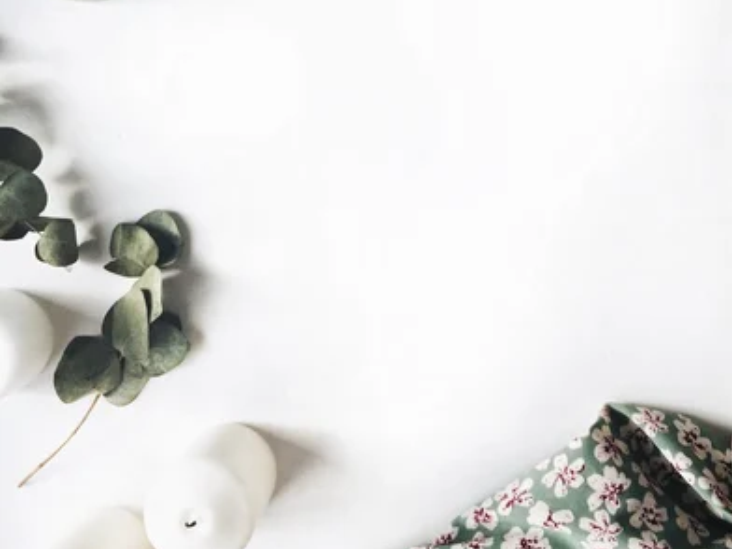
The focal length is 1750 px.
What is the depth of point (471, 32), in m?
1.00
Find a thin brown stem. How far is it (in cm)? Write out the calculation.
Position in the image: (62, 445)
Edge pixels: (21, 486), (101, 396)
Span in the image = √((101 − 21)² + (486 − 396)²) = 120 px
Physical span ≈ 7.1 cm
Depth = focal length × physical span / span in the image = 1750 × 7.1 / 120 = 103.5 cm
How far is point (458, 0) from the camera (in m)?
1.00
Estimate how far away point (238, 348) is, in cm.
102.8
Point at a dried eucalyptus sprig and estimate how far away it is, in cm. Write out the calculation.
Position in the image: (127, 325)
Edge pixels: (21, 486), (172, 215)
Span in the image = √((172 − 21)² + (486 − 215)²) = 310 px
Physical span ≈ 17.9 cm
Depth = focal length × physical span / span in the image = 1750 × 17.9 / 310 = 101.0 cm
